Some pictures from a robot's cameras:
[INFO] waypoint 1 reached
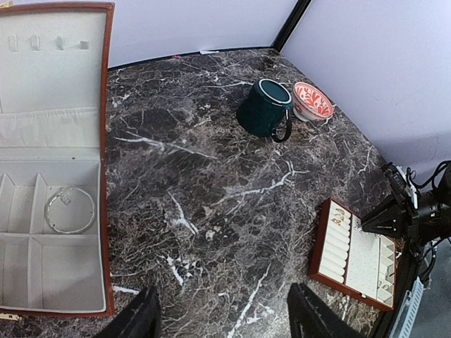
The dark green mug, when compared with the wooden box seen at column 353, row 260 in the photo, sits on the left.
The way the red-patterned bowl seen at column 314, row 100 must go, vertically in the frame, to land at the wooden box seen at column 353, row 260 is down.
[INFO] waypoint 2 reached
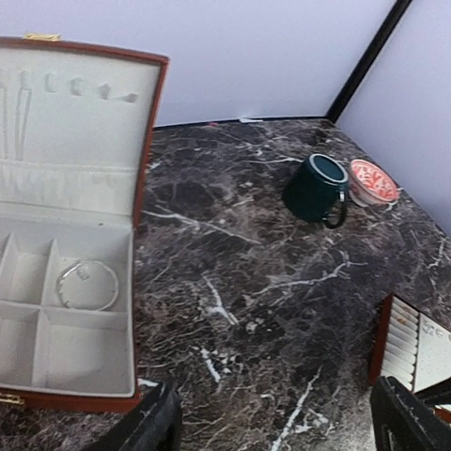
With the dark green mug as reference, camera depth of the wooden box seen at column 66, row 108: closer.
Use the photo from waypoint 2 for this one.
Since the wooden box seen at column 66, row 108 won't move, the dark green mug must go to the left in the image to meet it.
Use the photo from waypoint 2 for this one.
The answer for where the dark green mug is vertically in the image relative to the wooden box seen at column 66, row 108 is down.
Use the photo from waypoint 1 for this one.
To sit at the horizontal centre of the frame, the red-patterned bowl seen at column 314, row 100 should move left.
